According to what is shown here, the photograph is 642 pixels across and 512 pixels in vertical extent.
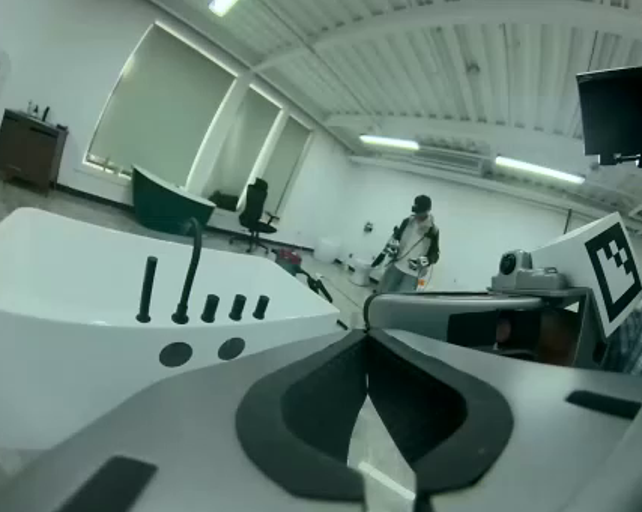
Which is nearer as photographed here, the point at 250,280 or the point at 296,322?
the point at 296,322

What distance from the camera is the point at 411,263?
6.826 feet

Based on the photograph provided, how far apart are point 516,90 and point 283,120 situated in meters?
3.808

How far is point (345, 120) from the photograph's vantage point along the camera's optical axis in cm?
373.7

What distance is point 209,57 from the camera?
2.592 metres

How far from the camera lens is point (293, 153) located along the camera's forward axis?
4.373 meters

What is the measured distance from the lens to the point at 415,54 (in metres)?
1.627

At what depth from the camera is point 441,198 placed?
389.5 cm

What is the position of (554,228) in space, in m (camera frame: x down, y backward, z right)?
(-0.269, -2.571, 3.791)

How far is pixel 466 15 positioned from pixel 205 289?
261.7 cm

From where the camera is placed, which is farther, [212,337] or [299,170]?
[299,170]

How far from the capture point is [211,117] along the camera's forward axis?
315.4 cm

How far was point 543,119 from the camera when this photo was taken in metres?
1.453

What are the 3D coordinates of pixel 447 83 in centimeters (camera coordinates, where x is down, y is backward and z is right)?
(-190.5, -181.0, 137.4)

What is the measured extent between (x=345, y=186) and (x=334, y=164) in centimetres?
65.2

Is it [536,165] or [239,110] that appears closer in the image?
[536,165]

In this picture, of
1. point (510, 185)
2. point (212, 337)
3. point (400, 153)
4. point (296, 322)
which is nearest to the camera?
point (212, 337)

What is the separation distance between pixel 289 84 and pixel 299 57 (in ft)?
2.998

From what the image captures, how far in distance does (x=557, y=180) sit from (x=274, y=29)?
477.2 centimetres

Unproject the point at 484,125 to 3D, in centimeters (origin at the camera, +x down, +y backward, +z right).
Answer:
(-162.9, -211.9, 208.3)

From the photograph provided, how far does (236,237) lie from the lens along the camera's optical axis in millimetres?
4059

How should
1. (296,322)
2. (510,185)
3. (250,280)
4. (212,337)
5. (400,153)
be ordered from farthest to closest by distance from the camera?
(400,153) → (510,185) → (250,280) → (296,322) → (212,337)

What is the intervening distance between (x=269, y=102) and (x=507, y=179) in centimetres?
462.6
